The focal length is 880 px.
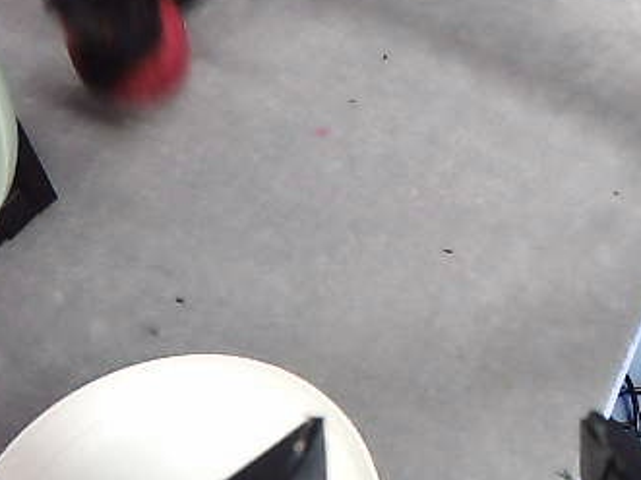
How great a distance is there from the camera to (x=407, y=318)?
524 mm

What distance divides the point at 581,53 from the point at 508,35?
59 millimetres

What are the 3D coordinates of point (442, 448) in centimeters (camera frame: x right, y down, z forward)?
(6.6, 11.4, 47.2)

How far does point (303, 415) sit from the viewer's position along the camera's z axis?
474mm

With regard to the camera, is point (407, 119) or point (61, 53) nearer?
point (407, 119)

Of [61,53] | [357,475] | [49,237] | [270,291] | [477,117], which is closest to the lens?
[357,475]

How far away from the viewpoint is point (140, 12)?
22.67 inches

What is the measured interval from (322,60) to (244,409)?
29.3 cm

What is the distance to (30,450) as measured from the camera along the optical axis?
468mm

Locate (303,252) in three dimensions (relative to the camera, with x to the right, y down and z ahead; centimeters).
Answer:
(-1.1, 0.8, 56.0)

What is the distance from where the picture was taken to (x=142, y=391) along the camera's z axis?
48.9 cm

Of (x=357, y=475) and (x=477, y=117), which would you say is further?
(x=477, y=117)

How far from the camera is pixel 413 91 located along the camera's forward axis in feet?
2.106

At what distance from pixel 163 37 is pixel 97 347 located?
0.205 m

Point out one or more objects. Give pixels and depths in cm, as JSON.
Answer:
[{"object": "apple", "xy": [150, 49], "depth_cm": 59.3}]

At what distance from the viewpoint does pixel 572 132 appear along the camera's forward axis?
0.609m

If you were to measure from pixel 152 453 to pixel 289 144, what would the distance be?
9.27 inches

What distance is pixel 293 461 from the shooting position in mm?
113
